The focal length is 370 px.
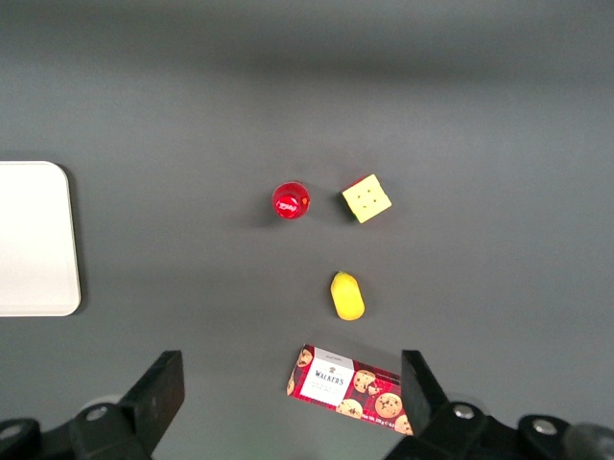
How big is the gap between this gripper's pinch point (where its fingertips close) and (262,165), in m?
0.488

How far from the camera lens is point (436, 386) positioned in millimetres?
111

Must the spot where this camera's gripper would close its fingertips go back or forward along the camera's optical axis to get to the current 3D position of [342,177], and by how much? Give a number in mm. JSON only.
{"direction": "forward", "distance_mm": 460}

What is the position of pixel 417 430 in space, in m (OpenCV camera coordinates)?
(0.032, 0.060, 0.109)

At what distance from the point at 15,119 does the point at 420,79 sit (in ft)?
2.164

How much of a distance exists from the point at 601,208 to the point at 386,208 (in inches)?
14.58

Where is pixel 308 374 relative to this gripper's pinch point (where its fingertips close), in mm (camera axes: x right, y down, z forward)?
(4, 193, 476)

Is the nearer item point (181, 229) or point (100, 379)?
point (181, 229)

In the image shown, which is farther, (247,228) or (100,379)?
(100,379)

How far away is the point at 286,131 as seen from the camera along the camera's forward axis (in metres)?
0.602

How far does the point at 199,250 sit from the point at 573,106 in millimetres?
666

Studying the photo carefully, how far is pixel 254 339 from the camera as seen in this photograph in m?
0.660

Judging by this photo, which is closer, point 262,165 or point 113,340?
point 262,165

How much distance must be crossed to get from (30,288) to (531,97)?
908 millimetres

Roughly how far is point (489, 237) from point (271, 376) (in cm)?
45.7

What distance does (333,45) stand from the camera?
0.581 metres

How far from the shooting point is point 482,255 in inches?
25.12

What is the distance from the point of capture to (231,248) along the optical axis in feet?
2.076

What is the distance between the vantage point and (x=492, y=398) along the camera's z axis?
2.239 feet

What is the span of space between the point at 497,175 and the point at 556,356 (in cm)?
35.4

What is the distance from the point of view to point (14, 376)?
2.190ft

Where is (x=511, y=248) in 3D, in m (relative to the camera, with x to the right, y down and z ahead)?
(0.347, 0.032, 0.637)

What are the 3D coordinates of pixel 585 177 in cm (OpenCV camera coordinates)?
(46.3, -8.9, 61.8)

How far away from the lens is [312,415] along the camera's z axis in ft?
2.247

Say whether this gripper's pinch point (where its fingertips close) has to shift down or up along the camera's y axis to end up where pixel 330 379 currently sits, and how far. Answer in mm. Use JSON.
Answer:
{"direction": "down", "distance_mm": 202}
